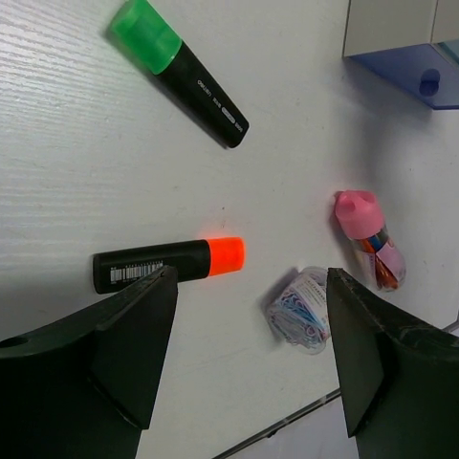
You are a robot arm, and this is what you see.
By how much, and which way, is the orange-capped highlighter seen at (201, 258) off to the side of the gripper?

left 0.037 metres

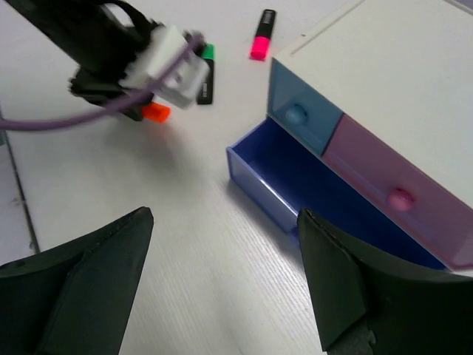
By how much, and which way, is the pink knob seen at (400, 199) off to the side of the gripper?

right 0.135 metres

